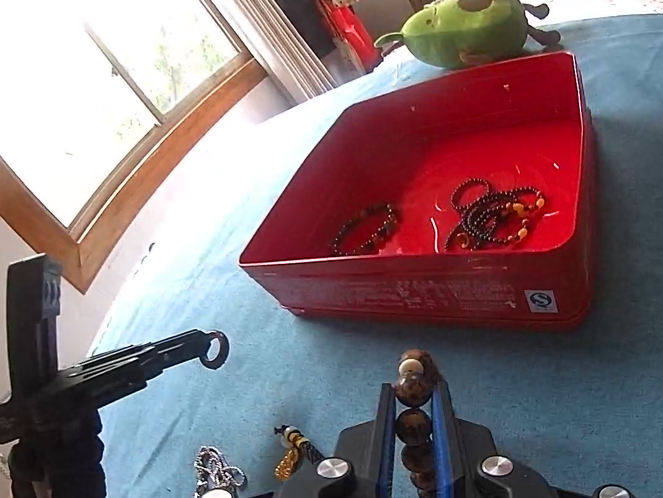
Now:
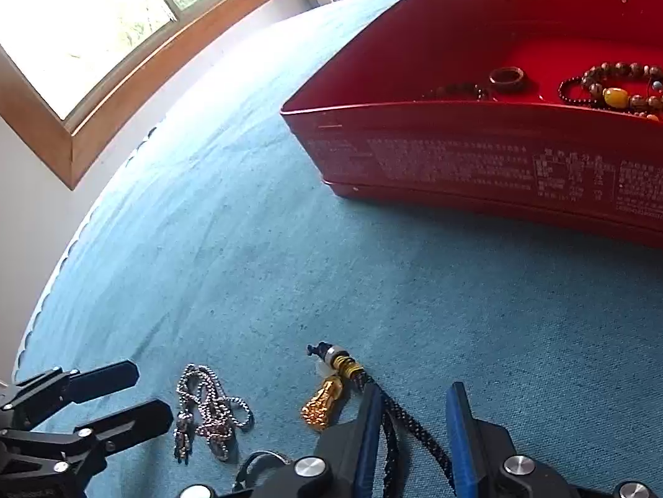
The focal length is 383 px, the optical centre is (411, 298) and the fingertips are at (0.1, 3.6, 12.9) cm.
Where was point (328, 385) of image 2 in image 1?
[290, 453]
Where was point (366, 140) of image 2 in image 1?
[295, 282]
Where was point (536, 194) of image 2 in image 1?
[408, 307]
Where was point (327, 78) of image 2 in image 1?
[270, 227]
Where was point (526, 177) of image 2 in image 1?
[396, 298]
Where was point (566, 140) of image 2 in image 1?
[410, 273]
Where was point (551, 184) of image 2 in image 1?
[413, 300]
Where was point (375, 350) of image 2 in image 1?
[317, 427]
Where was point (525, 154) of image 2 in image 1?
[387, 286]
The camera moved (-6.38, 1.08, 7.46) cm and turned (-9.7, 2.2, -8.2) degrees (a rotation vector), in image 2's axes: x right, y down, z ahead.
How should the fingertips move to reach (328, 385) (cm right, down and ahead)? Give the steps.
Match in image 1: (290, 453)
Lens distortion: too large to triangulate
Estimated depth ≈ 16.7 cm
Right of the camera = (x − centre x) × depth ÷ focal length = (328 − 411) × 16.7 ÷ 383 = -3.6 cm
Down from the camera = (y − centre y) × depth ÷ focal length = (385 − 298) × 16.7 ÷ 383 = 3.8 cm
Offset = (right, down, depth) − fingertips = (-3.6, 3.8, 16.7) − (0.1, 3.6, 12.9) = (-3.7, 0.2, 3.8) cm
Would the fingertips close on that exact spot? no
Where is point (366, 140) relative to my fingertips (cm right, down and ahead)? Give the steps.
Match in image 1: (295, 282)
Lens distortion: small
With the camera's turn undone = (295, 282) rotated by (9.7, -2.2, 8.2) degrees = (284, 197)
Shift in x = 284 − 366 = -82 px
Pixels from centre = 284 − 411 = -127 px
Depth = (focal length × move right − pixels from centre × move ahead) ÷ shift = (383 × (-6.38) − (-127) × 7.46) ÷ (-82) = (-2443.54 − (-947.42)) ÷ (-82) = -1496.12 ÷ (-82) = 18.2 cm
Right of the camera ≈ -2.3 cm
Down from the camera ≈ -8.0 cm
Offset = (right, down, depth) − fingertips = (-2.3, -8.0, 18.2) − (0.1, 3.6, 12.9) = (-2.4, -11.6, 5.3) cm
Would the fingertips close on that exact spot? no
